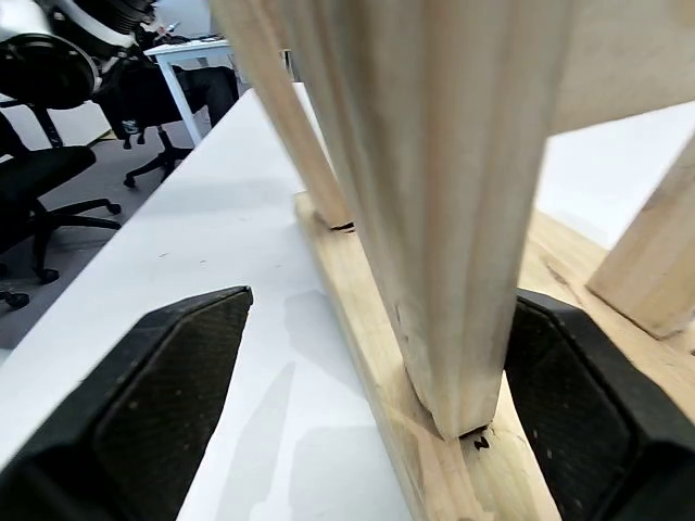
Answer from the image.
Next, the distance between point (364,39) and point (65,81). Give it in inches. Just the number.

15

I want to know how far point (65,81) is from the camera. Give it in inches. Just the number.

11

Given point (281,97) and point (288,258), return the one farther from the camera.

point (288,258)

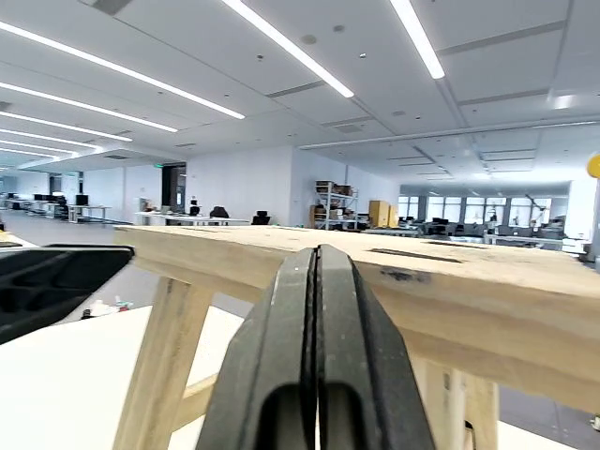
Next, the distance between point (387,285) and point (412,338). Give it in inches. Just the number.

1

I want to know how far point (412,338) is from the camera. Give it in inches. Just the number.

4

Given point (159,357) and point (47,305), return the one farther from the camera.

point (159,357)

